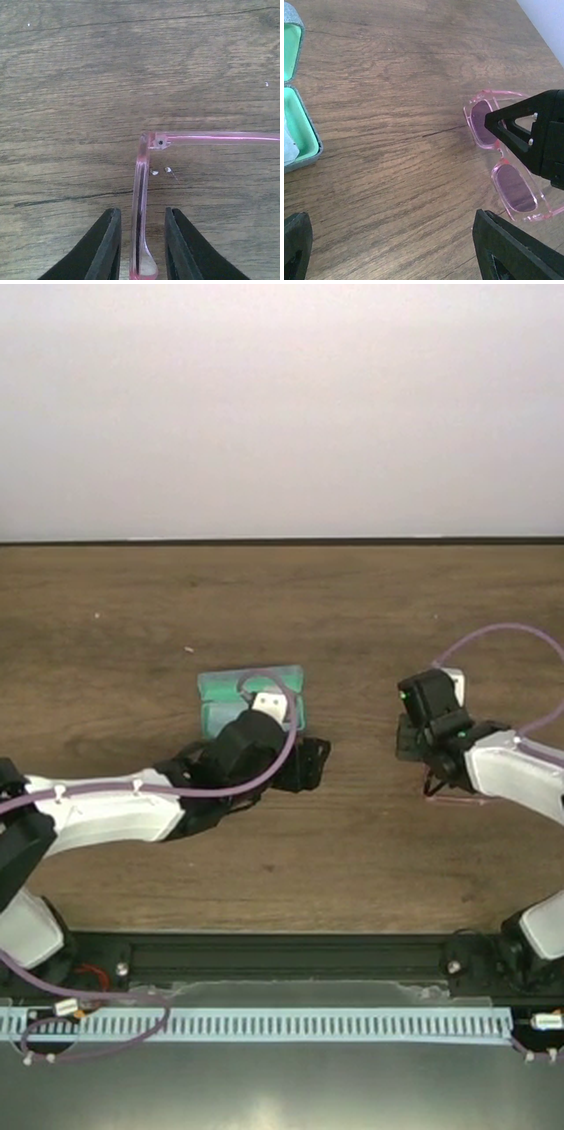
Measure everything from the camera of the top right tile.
claw alignment to the open grey case at (295, 35)	Left 62 mm; up 72 mm
gripper advance to level with the open grey case at (295, 35)	88 mm
